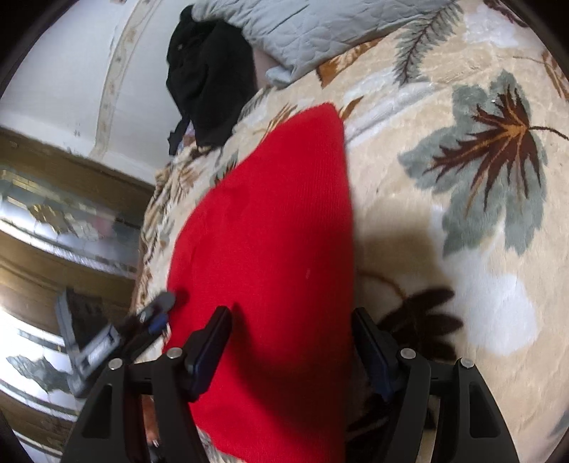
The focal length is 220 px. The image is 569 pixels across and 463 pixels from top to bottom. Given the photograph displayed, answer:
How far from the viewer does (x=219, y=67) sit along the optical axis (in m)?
0.34

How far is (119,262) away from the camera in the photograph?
99.0 centimetres

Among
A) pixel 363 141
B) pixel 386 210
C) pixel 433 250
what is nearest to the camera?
pixel 433 250

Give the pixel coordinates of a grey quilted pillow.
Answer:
(320, 25)

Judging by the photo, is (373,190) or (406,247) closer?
(406,247)

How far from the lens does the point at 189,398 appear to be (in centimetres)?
6.2

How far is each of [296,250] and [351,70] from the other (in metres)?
0.25

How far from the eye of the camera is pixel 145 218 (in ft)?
2.37

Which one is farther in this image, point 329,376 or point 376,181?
point 376,181

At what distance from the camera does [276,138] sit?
192mm

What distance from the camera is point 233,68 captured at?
1.153ft

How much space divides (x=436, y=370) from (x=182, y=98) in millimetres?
659

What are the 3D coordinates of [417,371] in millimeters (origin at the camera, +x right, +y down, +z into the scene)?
(47, 44, 60)

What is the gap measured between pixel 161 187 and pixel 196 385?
2.759 ft

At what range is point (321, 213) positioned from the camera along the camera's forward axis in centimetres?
13.8

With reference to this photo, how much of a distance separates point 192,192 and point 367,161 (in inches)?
17.15

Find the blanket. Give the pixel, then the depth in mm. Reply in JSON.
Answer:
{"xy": [462, 249], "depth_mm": 98}

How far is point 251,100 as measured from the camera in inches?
15.87

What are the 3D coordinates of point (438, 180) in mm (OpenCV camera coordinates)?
(102, -48, 118)
